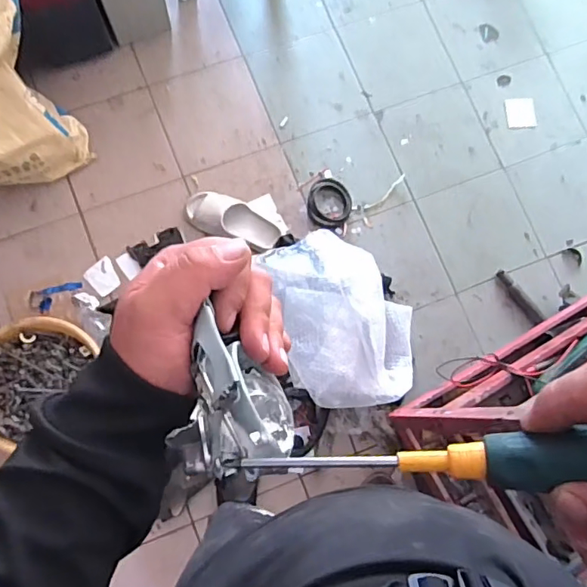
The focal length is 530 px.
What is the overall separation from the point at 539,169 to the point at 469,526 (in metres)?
1.49

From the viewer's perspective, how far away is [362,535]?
1.090 feet

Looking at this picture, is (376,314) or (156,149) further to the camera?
(156,149)

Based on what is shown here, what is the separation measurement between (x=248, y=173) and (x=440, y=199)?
56.6 cm

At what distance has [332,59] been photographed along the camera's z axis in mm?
1651

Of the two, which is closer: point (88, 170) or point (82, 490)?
point (82, 490)

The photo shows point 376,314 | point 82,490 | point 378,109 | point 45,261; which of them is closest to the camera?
point 82,490

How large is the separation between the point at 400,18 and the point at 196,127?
0.72 metres

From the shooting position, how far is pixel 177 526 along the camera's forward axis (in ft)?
4.23

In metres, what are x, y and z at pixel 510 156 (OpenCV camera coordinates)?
(0.655, -0.410, 1.603)

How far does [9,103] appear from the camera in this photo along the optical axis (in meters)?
1.30

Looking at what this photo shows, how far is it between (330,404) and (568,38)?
135.6 cm

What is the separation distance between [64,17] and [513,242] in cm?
137.2

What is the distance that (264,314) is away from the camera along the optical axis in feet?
1.09

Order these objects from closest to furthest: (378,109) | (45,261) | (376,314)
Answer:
(376,314) < (45,261) < (378,109)

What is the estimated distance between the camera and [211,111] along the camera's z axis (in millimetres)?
1587

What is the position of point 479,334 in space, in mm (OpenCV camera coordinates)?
(522, 117, 1456)

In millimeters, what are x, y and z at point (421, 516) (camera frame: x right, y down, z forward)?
(90, 158, 358)

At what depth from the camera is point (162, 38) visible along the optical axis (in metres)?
1.62

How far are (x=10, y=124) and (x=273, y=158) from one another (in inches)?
26.35

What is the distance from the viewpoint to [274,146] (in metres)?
1.58

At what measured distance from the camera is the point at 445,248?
4.985 ft
